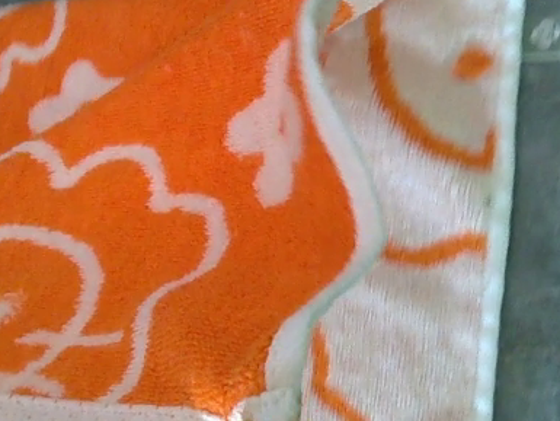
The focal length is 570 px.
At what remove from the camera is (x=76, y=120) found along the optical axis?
217 millimetres

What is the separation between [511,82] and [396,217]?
0.177 ft

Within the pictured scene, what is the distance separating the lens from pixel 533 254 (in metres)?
0.171

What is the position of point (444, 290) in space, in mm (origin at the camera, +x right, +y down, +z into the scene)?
(53, 26, 182)

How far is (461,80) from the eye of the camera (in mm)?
183

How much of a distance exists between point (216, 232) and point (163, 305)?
1.14 inches

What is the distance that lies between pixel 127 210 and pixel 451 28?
122mm

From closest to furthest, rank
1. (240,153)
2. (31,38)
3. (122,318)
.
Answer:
(122,318) < (240,153) < (31,38)

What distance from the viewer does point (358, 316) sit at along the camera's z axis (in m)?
0.194

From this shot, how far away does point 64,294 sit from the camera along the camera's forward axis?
0.177 m

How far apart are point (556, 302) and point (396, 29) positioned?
0.101 meters

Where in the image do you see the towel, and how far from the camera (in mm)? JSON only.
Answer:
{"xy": [98, 276], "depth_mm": 179}

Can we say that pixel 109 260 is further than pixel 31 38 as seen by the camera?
No

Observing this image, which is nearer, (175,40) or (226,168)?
(226,168)

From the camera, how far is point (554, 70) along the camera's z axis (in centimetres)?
17.2

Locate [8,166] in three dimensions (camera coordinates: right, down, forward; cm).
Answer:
(-10.3, -1.6, 21.6)

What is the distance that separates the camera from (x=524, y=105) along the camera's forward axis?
0.577 feet

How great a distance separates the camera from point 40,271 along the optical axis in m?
0.187
